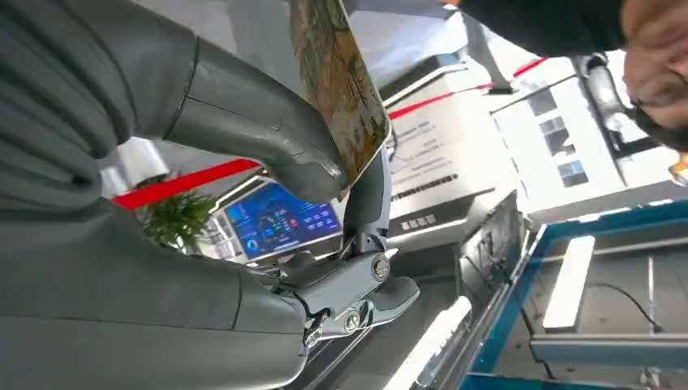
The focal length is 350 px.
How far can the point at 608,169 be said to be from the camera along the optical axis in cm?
481.0

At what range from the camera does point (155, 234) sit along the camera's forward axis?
9.312 feet

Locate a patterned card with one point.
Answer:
(341, 89)

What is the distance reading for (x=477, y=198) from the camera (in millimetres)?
5425

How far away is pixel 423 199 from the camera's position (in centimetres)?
599.4

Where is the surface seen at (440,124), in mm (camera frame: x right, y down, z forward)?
(1482, -1121, 5410)

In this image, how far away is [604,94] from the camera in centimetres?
158.2

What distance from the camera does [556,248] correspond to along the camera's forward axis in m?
3.805

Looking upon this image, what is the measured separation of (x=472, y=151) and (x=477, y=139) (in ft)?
0.625

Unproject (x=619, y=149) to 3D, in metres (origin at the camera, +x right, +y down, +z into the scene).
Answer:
(3.718, -0.644, 4.705)

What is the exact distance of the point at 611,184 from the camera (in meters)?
4.835

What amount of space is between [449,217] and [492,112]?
1.794m

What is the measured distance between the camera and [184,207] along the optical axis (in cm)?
282.0
